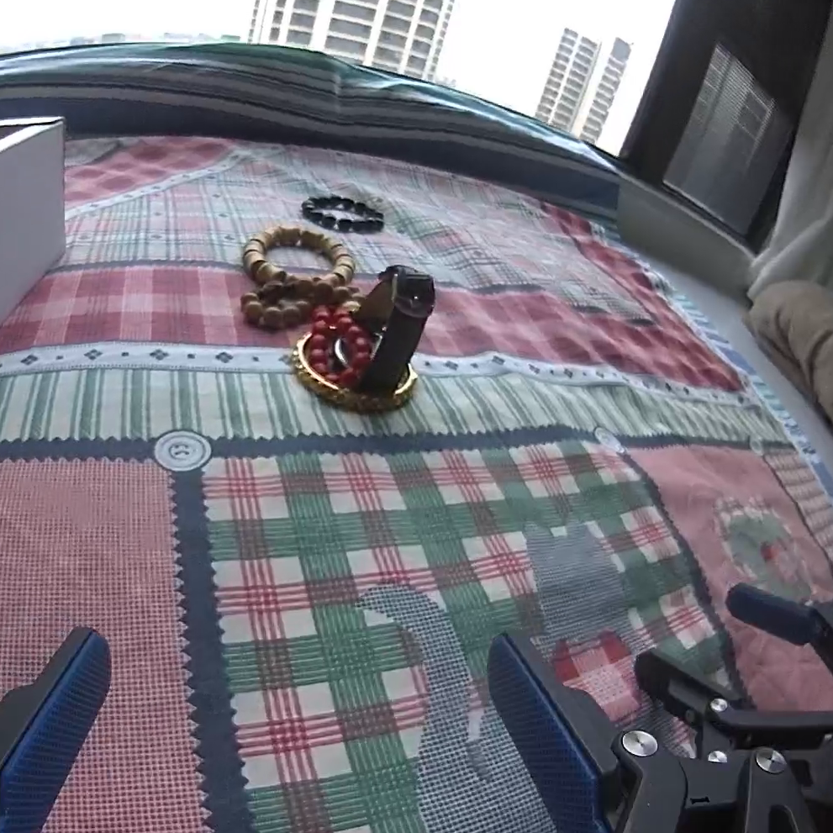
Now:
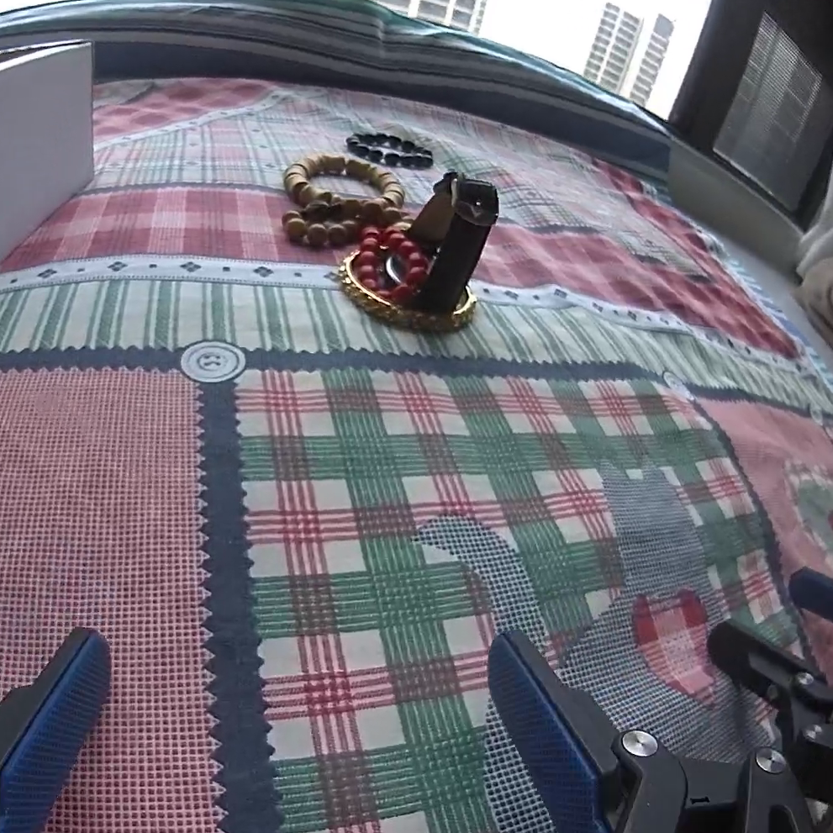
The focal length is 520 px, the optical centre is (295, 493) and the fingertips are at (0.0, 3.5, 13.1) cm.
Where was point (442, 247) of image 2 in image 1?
[384, 332]
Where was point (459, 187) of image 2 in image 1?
[399, 281]
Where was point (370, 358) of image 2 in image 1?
[319, 442]
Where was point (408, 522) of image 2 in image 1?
[352, 591]
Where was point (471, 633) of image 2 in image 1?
[406, 681]
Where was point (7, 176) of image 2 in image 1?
out of view
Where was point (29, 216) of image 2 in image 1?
[9, 297]
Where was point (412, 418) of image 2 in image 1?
[355, 497]
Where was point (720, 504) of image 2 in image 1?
[643, 551]
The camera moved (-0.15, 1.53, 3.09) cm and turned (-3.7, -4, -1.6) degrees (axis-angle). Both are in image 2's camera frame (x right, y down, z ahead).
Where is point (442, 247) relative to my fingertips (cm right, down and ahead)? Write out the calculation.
In image 1: (384, 332)
Lens distortion: too large to triangulate
Estimated depth ~ 18.6 cm
Right of the camera ~ 5.9 cm
Down from the camera ~ -9.9 cm
Offset = (right, down, depth) - fingertips = (5.9, -9.9, 18.6) - (0.0, 3.5, 13.1) = (5.9, -13.4, 5.5) cm
Would closing now pinch that exact spot? no
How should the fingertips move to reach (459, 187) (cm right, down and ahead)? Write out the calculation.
In image 1: (399, 281)
Lens distortion: too large to triangulate
Estimated depth ~ 16.8 cm
Right of the camera ~ 6.3 cm
Down from the camera ~ -11.8 cm
Offset = (right, down, depth) - fingertips = (6.3, -11.8, 16.8) - (0.0, 3.5, 13.1) = (6.3, -15.3, 3.7) cm
Would closing now pinch that exact spot? no
